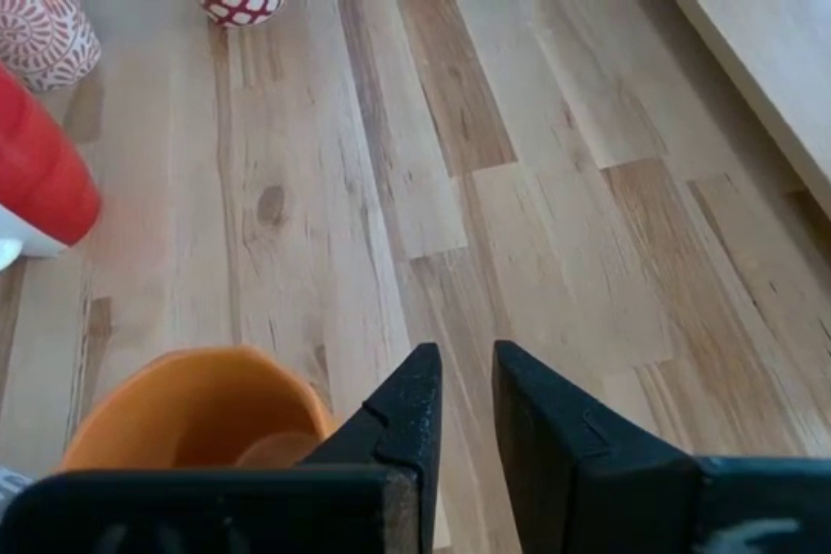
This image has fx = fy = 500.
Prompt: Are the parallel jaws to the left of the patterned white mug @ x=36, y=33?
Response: no

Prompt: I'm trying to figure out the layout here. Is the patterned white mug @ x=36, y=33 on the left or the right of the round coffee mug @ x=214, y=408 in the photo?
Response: left

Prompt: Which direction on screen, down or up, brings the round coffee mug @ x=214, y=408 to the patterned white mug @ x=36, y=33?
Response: up

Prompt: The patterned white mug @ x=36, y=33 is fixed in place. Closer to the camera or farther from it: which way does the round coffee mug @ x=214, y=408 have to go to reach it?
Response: farther

